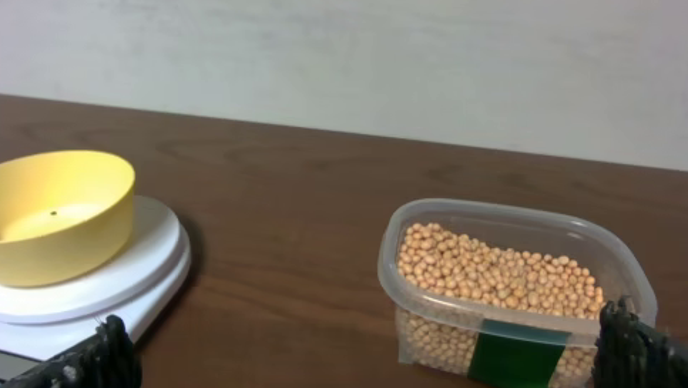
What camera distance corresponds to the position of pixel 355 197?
47.2 cm

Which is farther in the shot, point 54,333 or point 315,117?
point 315,117

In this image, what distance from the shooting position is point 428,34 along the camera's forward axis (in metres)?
0.533

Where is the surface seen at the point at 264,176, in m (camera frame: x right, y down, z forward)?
(-0.086, -0.019, 0.507)

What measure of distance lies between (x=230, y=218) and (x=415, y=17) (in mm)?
307

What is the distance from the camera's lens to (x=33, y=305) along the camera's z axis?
0.282 meters

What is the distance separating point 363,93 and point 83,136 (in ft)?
1.169

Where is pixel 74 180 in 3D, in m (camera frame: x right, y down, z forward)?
(-0.203, -0.010, 0.352)

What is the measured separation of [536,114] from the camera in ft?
1.800

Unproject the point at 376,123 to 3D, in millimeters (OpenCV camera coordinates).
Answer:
(43, -91, 598)

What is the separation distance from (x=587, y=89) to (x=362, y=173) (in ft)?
0.910

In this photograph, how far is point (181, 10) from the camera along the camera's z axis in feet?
1.908

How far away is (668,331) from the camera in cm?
32.2

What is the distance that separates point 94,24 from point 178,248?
42.9 cm

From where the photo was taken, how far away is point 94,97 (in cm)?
66.9

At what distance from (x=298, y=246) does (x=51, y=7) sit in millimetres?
499

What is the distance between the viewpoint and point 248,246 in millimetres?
400

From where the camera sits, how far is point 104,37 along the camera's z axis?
62.0 centimetres

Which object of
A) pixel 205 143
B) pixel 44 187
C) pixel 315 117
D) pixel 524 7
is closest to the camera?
pixel 44 187

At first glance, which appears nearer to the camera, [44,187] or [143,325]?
[143,325]

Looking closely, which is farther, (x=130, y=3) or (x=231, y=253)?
(x=130, y=3)

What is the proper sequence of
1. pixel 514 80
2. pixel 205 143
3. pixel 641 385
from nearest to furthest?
pixel 641 385, pixel 514 80, pixel 205 143

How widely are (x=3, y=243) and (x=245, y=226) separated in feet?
0.634
